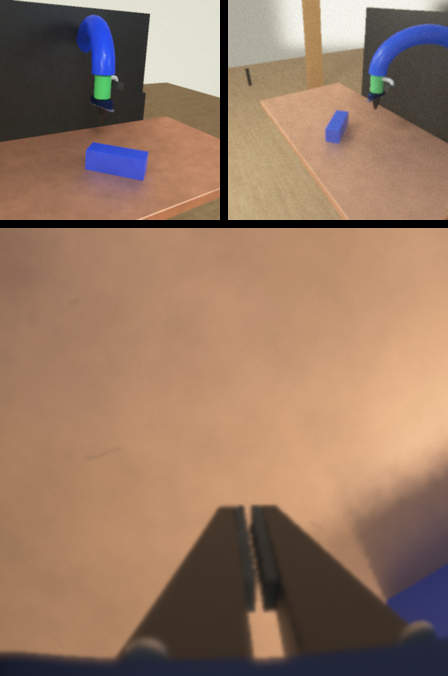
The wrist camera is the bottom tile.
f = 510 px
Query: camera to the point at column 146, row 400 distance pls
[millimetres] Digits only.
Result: 185
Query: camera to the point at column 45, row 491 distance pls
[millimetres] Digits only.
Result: 197
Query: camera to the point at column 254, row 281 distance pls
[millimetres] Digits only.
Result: 171
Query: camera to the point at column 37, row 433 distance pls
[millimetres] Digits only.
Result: 188
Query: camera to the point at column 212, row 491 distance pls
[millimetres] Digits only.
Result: 198
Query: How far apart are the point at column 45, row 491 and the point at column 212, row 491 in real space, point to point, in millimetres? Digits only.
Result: 68
